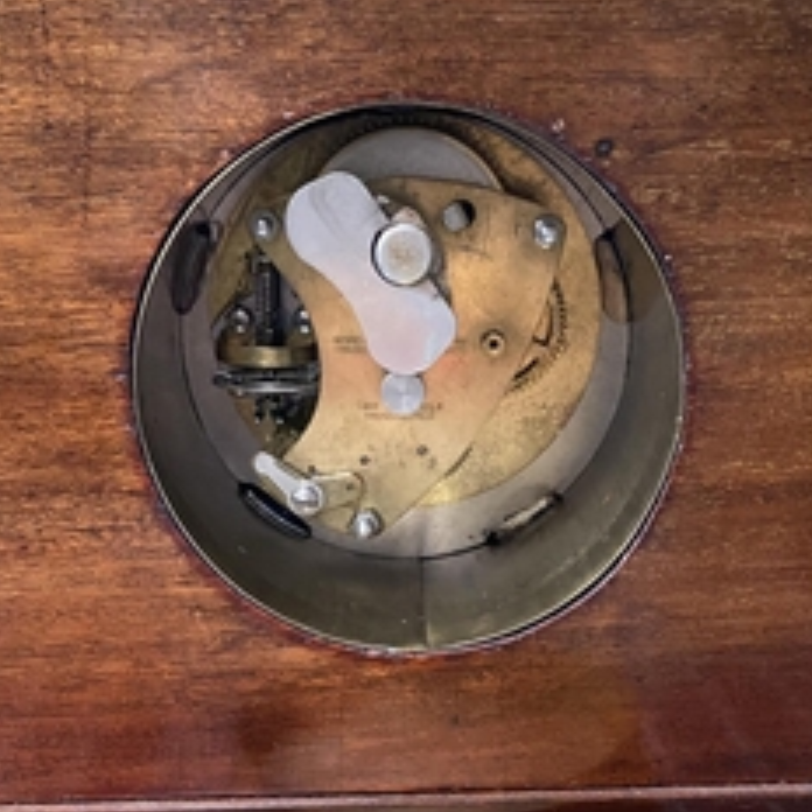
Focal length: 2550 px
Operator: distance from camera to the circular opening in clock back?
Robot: 44.0 cm.
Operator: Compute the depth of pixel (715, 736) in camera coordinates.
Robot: 43.0 cm.
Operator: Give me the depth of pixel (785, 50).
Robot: 38.8 cm.
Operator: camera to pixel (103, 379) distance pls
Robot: 40.5 cm.
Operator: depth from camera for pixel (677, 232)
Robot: 39.9 cm.
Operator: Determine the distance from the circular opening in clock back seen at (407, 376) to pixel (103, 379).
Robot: 5.9 cm.
